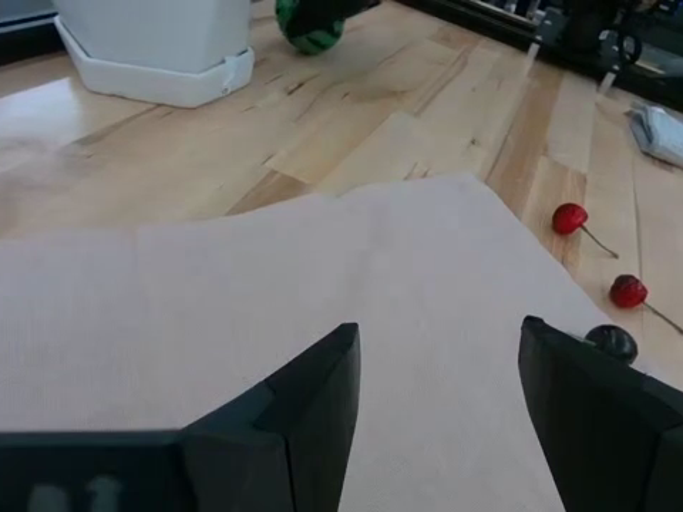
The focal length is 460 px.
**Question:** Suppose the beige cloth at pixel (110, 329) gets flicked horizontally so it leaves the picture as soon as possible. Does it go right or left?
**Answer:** left

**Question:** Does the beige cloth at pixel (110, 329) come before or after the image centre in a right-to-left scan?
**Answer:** after

